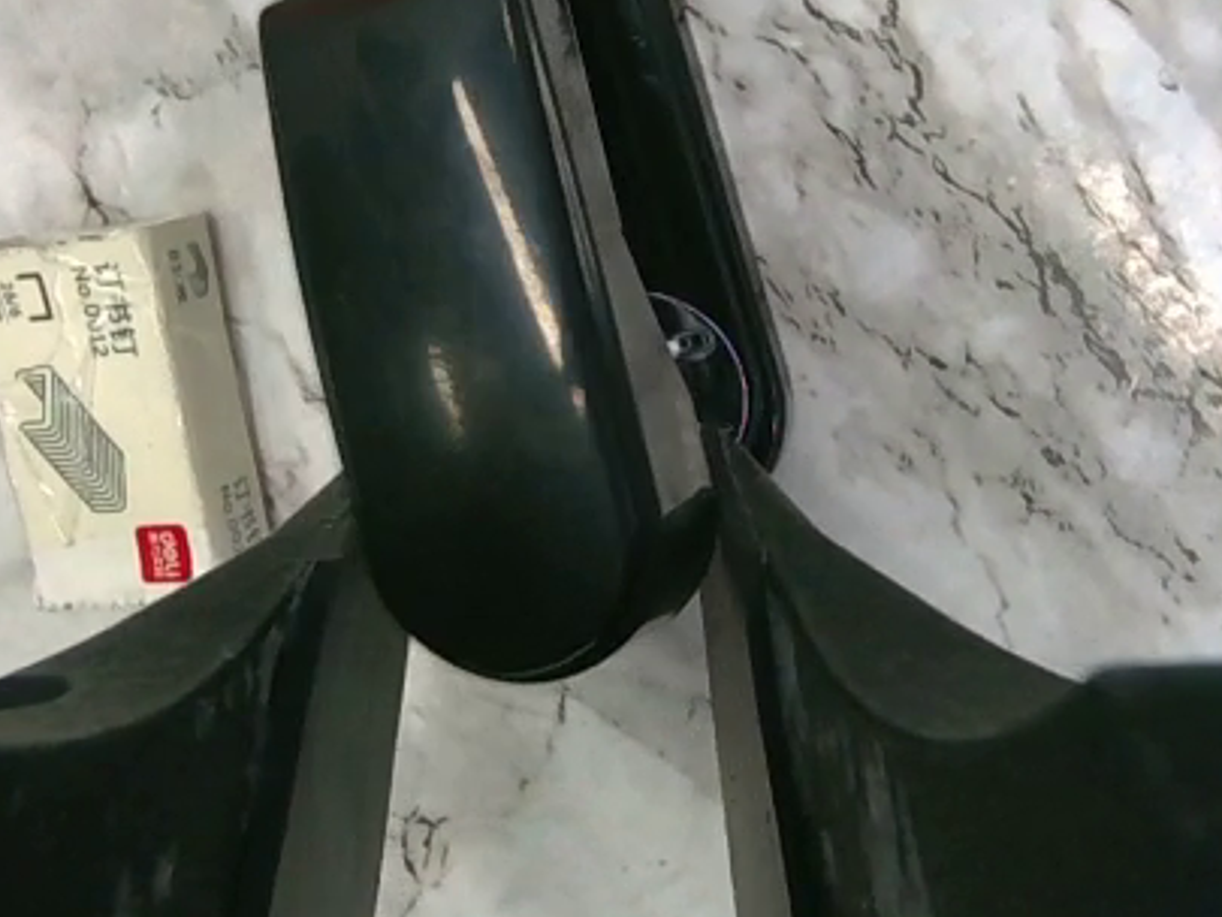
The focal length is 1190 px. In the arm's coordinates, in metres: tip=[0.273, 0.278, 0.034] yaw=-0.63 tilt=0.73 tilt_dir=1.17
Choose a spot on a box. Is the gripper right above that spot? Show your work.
Box: at (104, 336)
Where the gripper would land: (557, 467)
Offset right in the image ~ -0.064 m
Offset up in the image ~ 0.015 m
Image right, in the arm's axes = (cos(yaw), sin(yaw)) = (cos(-0.63), sin(-0.63)) = (0.808, -0.589)
Image up, in the arm's axes = (-sin(yaw), cos(yaw)) = (0.589, 0.808)
Move = offset right * image right + offset up * image up = -0.064 * (0.808, -0.589) + 0.015 * (0.589, 0.808) = (-0.043, 0.050) m
Target = tip + move = (0.273, 0.278) + (-0.043, 0.050) = (0.230, 0.328) m
Length of the move = sqrt((-0.043)**2 + 0.050**2) = 0.066 m
Lined up (within 0.02 m)? 0.066 >= 0.02, so no
